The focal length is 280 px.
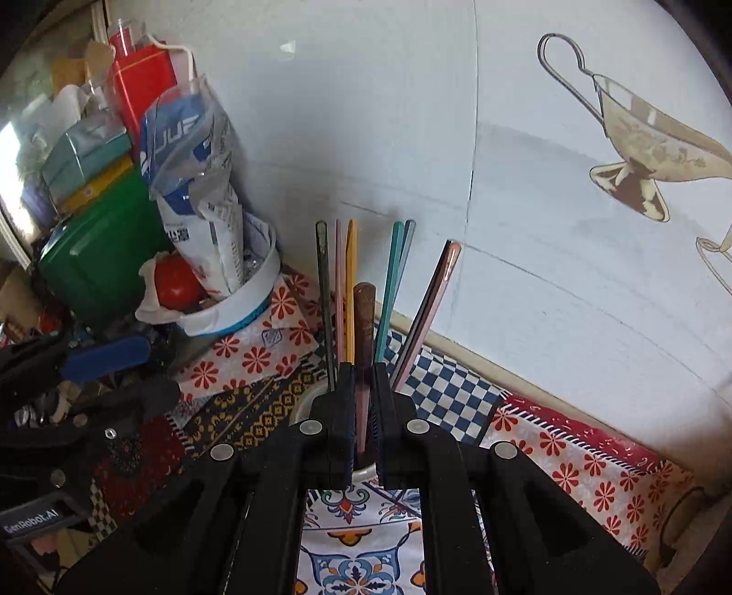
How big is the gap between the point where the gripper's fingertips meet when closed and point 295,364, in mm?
240

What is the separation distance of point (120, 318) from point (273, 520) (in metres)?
0.488

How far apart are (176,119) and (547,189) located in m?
0.310

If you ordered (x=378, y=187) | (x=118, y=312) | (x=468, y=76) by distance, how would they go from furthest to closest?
1. (x=118, y=312)
2. (x=378, y=187)
3. (x=468, y=76)

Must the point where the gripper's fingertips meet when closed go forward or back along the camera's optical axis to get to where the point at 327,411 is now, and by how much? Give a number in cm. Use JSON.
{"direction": "back", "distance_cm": 4.0}

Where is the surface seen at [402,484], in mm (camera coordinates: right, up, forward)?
(13, -51, 67)

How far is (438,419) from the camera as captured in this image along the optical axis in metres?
0.282

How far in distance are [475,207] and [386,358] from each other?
217 mm

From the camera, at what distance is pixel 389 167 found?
7.74 inches

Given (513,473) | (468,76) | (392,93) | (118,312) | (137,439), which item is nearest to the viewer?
(513,473)

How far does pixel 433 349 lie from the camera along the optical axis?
0.292m

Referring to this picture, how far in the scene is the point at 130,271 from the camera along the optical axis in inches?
13.55

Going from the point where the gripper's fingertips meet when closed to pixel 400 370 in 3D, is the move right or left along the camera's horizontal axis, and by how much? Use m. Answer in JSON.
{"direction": "right", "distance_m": 0.028}

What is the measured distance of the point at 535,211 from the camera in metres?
0.143

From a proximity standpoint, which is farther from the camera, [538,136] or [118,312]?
[118,312]

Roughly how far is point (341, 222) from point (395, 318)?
12.4cm

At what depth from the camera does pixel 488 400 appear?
0.284 metres

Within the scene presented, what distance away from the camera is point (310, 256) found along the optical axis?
0.372 metres

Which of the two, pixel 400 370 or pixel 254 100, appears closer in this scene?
pixel 400 370

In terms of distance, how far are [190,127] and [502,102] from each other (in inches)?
10.38

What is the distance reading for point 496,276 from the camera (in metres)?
0.200

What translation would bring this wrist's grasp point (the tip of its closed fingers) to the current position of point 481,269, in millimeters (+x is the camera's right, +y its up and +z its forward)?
(96, 62, 77)

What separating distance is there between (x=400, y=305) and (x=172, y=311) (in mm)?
280

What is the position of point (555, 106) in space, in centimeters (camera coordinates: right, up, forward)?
(10.1, 10.0, 9.1)

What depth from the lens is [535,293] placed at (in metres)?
0.183

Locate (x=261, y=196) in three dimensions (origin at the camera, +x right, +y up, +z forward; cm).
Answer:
(-12.9, 14.3, 34.8)

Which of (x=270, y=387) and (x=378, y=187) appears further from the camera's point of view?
(x=270, y=387)
